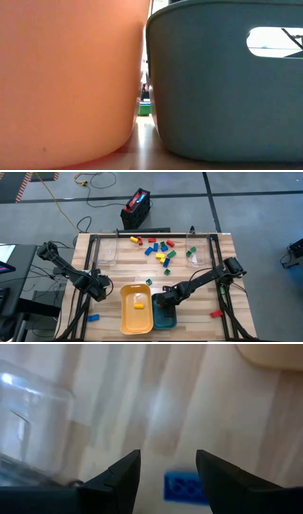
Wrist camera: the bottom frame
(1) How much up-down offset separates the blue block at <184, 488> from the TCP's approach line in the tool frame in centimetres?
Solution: down 7.5 cm
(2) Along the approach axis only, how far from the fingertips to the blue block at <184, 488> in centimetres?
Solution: 5.4 cm
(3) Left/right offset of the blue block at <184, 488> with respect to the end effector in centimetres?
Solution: right 2.9 cm
